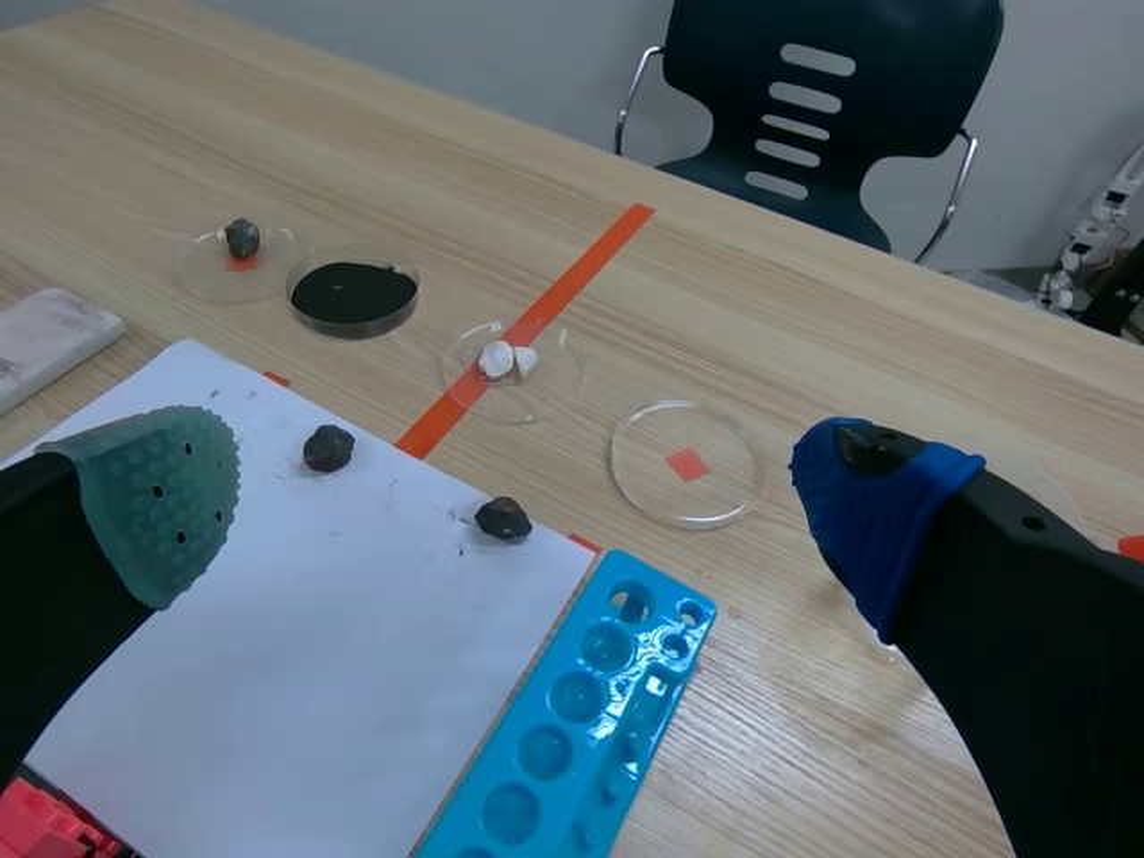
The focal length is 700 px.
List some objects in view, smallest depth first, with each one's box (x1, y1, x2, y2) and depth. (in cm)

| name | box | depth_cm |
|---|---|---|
| blue plastic tray | [418, 552, 717, 858] | 23.7 |
| white paper sheet | [29, 341, 593, 858] | 32.9 |
| black rock | [475, 497, 533, 542] | 36.2 |
| black rock | [304, 425, 354, 474] | 38.1 |
| clear petri dish | [610, 400, 765, 529] | 41.9 |
| white stone | [477, 340, 515, 381] | 44.2 |
| clear petri dish | [962, 442, 1089, 538] | 44.4 |
| white stone | [513, 347, 540, 379] | 44.8 |
| clear petri dish | [440, 318, 583, 424] | 45.0 |
| petri dish with black powder | [288, 245, 420, 340] | 48.7 |
| clear petri dish | [175, 222, 309, 304] | 49.2 |
| black rock | [225, 218, 261, 259] | 49.2 |
| black chair | [615, 0, 1003, 263] | 107.0 |

